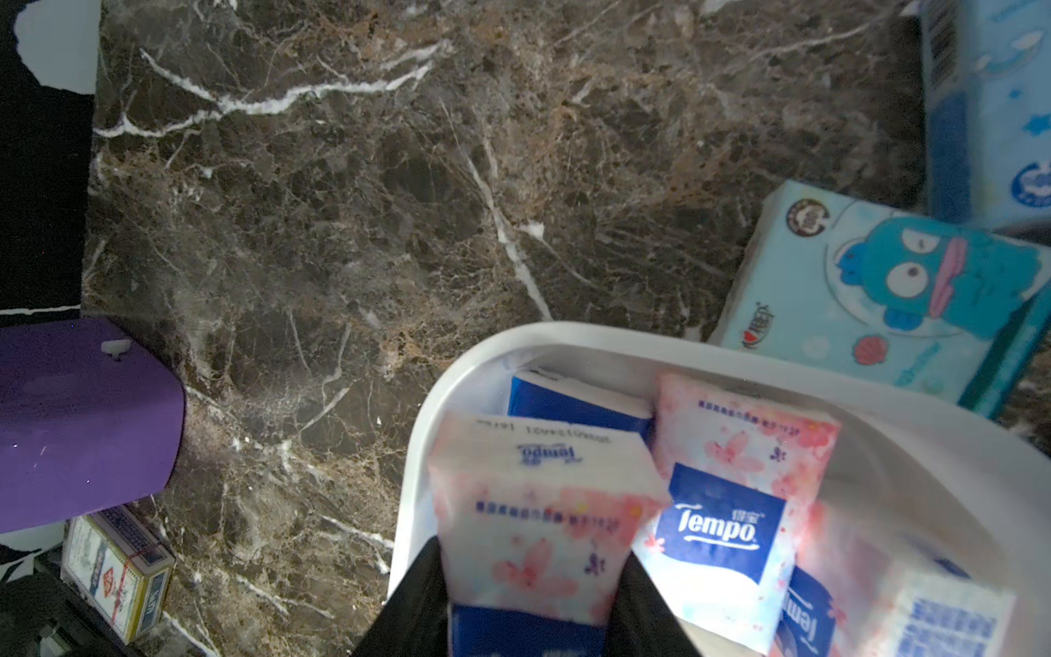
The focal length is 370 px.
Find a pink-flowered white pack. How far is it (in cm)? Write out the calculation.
Pixel: (549, 494)
Edges: (437, 532), (633, 536)
Apparent size = sqrt((633 - 437)^2 + (536 - 532)^2) = 196 px
Actual size ≈ 3.9 cm
Depth = focal length * actual size / apparent size = 370 * 3.9 / 196 = 7.4 cm
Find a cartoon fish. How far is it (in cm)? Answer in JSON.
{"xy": [932, 270], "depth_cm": 10.3}
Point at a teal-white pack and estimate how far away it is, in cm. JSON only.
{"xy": [873, 293], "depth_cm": 10.6}
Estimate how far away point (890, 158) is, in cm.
12.6
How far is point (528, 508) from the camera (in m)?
0.072
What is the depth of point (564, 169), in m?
0.161
